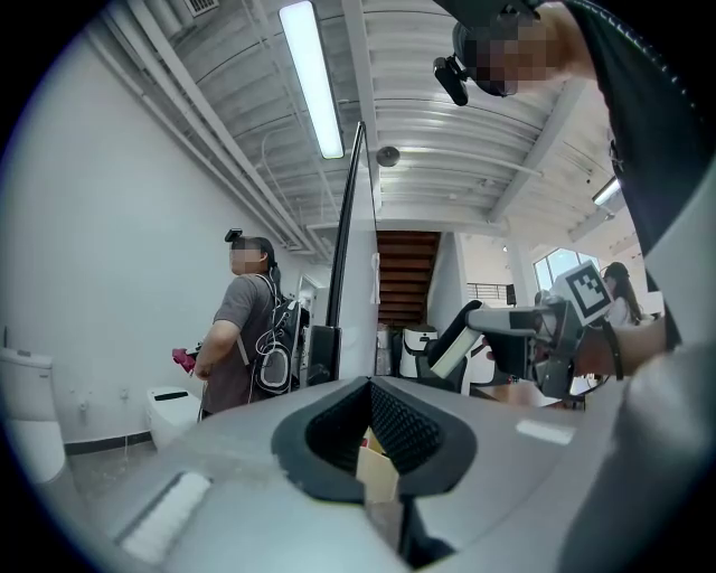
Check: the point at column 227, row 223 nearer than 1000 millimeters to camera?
no
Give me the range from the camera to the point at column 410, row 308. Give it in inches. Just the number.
135.1
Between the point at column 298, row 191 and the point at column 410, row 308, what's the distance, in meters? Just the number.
2.899
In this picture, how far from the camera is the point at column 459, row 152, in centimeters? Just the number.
111.6
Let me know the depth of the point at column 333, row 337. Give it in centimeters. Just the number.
19.8
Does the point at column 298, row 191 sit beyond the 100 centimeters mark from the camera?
yes
